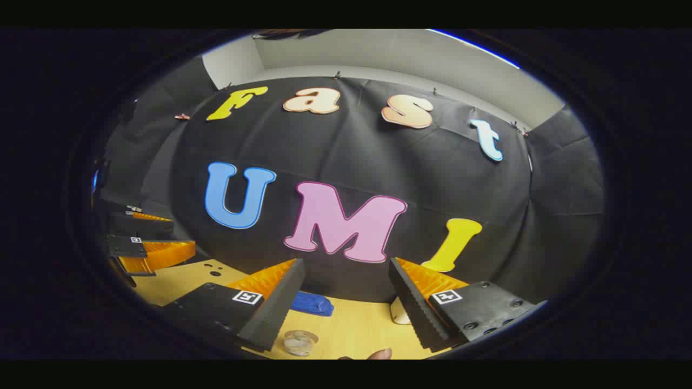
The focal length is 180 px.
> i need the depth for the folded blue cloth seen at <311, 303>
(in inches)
25.2 in.
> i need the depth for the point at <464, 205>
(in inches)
25.1 in.
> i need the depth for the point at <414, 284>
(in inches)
4.0 in.
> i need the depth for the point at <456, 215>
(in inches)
25.2 in.
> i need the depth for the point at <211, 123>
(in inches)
20.9 in.
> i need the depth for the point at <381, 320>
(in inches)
24.9 in.
